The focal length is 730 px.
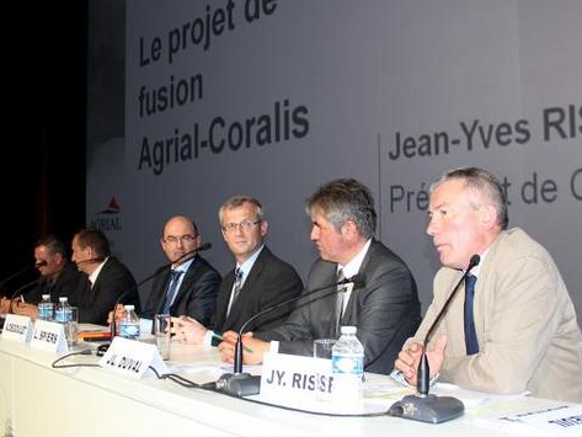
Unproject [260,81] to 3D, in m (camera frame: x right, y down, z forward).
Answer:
(-0.22, -0.99, 5.37)

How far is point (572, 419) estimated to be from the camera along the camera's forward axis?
1216mm

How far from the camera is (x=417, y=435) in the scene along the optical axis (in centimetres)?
118

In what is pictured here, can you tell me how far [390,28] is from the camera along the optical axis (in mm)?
4405

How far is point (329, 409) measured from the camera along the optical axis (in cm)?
135

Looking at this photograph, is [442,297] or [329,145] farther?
[329,145]

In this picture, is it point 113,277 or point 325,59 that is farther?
point 325,59

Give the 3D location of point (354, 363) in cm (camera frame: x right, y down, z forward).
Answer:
(12, 27, 135)

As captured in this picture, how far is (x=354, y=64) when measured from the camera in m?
4.62

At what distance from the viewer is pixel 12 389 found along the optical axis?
2.45 m

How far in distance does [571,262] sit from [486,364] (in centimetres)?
203

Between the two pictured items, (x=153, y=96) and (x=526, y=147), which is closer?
(x=526, y=147)

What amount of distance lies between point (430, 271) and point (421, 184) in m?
0.50

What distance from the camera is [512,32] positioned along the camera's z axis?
12.4 ft

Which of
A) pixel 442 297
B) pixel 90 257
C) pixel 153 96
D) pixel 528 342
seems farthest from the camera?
pixel 153 96

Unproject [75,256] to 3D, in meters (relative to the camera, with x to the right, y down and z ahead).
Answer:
(-1.30, 0.23, 4.47)

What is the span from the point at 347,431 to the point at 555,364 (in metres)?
0.85

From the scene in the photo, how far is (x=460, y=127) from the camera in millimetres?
3961

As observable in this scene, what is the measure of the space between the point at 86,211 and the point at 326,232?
219 inches

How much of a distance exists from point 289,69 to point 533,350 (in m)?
3.72

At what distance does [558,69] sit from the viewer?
3548 millimetres

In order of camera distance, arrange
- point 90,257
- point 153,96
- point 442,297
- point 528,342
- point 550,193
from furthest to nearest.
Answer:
point 153,96
point 90,257
point 550,193
point 442,297
point 528,342

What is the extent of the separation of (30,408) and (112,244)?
4.81 metres
